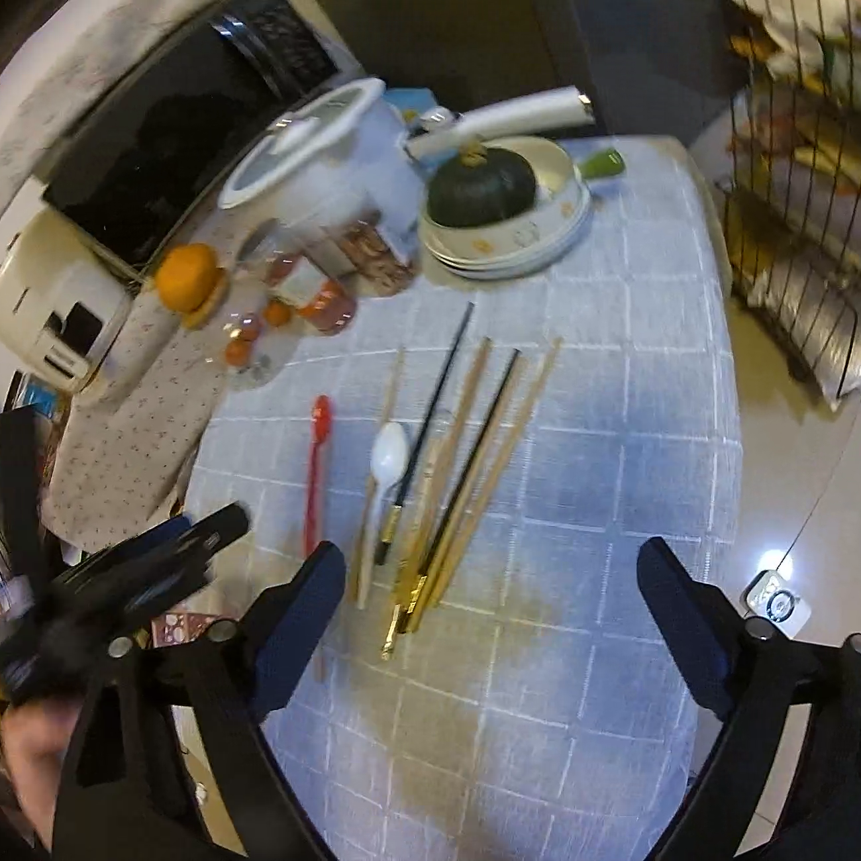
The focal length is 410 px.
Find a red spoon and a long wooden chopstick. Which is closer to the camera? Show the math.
Red spoon: pixel (320, 416), depth: about 38.1 cm
Long wooden chopstick: pixel (467, 524), depth: about 30.7 cm
Depths: 30.7 < 38.1
Answer: long wooden chopstick
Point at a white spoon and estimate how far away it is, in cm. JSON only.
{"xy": [390, 455], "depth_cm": 34.2}
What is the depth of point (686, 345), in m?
0.293
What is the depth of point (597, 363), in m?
0.314
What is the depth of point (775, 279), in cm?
41.3
